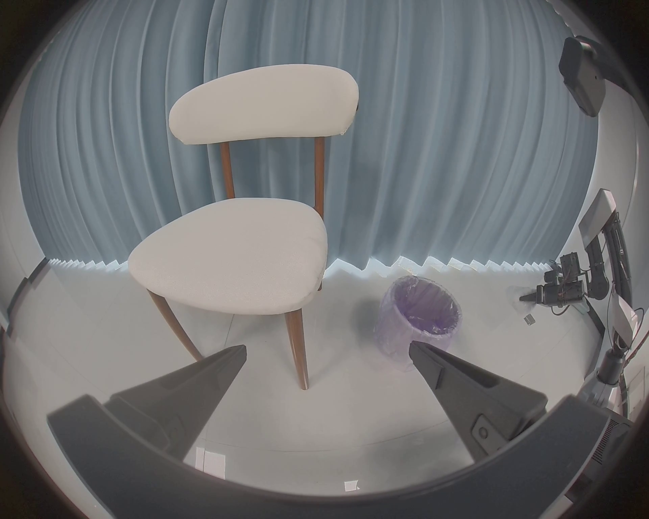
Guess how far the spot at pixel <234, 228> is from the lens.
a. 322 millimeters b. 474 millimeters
a
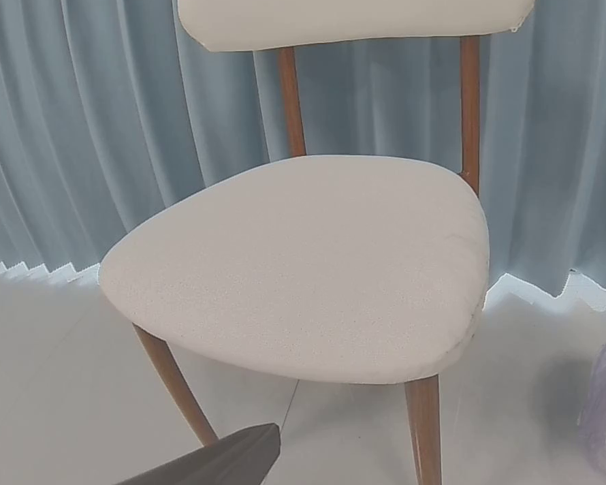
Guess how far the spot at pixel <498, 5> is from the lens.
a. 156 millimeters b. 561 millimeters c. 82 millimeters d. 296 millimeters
d
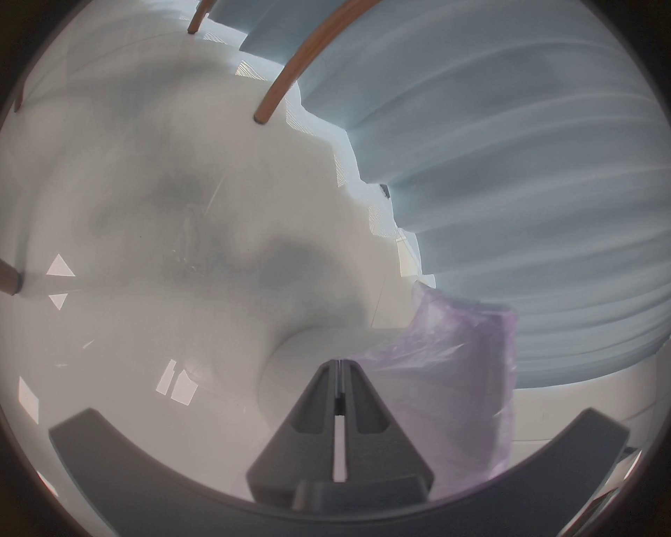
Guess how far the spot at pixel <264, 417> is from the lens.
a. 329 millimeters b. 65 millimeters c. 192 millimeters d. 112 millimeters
c
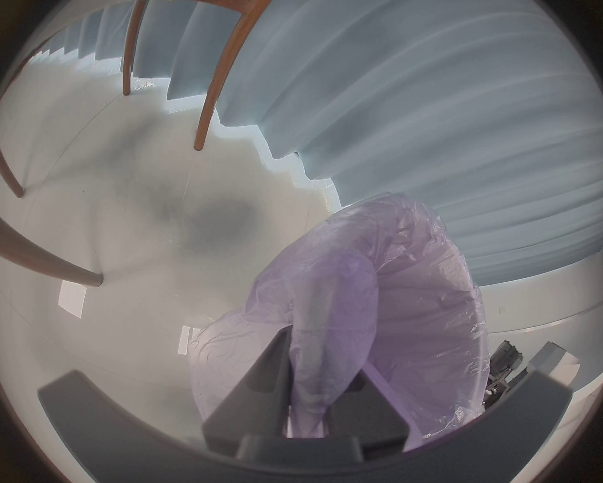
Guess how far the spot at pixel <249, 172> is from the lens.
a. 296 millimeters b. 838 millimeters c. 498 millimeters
c
